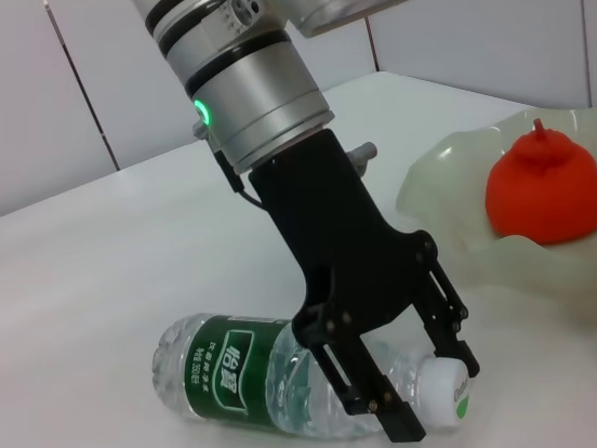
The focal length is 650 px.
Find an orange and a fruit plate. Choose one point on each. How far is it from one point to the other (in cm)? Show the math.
Orange: pixel (546, 189), depth ≈ 45.7 cm
Fruit plate: pixel (443, 186), depth ≈ 52.3 cm
Difference across the image ≈ 6.0 cm
Depth difference = 52.3 - 45.7 = 6.6 cm
Total distance = sqrt(difference across the image^2 + depth difference^2) = sqrt(6.0^2 + 6.6^2) = 8.9 cm
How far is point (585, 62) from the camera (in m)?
0.639
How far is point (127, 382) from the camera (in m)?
0.462
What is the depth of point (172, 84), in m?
0.910
